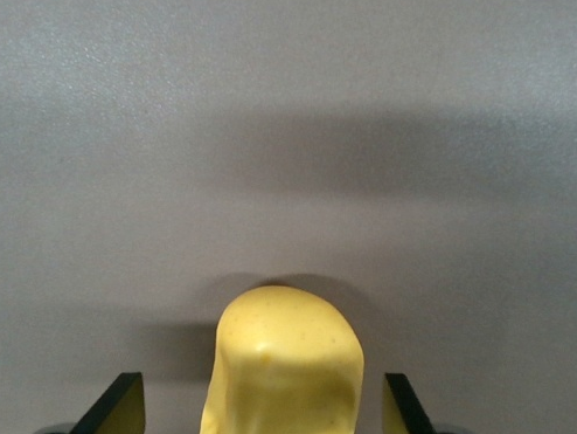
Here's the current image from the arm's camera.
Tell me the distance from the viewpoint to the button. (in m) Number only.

Button not visible.

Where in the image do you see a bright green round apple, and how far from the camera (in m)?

Not in frame.

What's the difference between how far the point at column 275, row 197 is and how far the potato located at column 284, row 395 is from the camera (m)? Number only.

0.030

